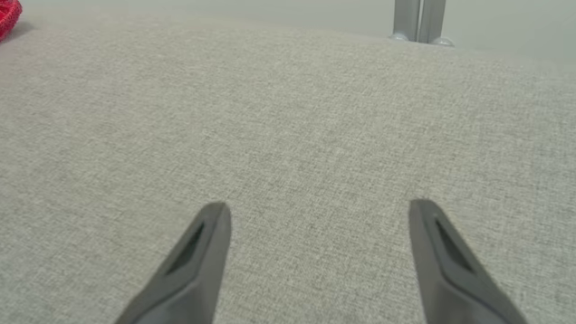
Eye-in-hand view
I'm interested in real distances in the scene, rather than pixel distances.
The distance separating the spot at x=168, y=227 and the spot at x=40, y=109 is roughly 160 millimeters.
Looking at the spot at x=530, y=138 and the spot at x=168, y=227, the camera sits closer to the spot at x=168, y=227.
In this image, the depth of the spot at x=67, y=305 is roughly 178 millimeters.
